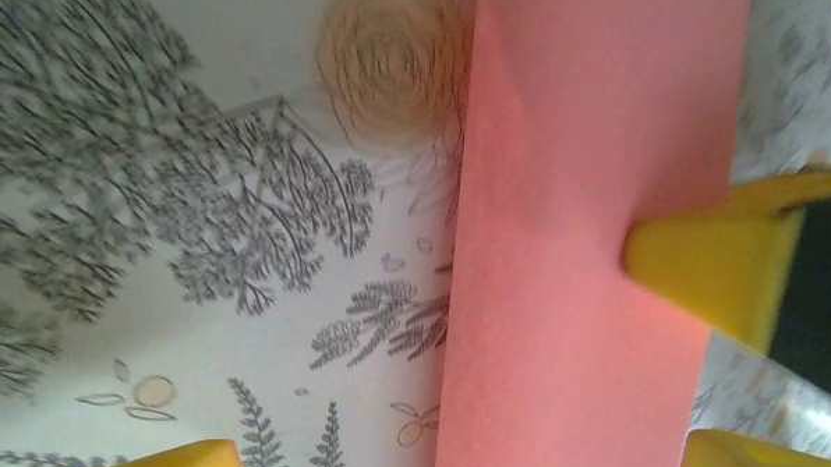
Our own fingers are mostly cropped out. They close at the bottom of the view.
Move the end effector until it points at the pink sheet at (611, 28) — how far in each direction, sideways and vertical? I need it in cm. Format: JSON Use signs: + is right and up. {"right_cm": 3.6, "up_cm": 6.6}
Is the gripper going to be short of the pink sheet at (611, 28) even after moving 3 cm in the direction it points? Format: JSON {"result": true}
